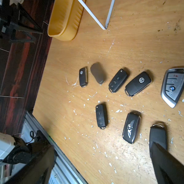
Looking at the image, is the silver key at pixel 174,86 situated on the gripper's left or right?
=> Should be right.
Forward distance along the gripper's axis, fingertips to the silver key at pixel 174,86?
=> Looks like 5.2 in.
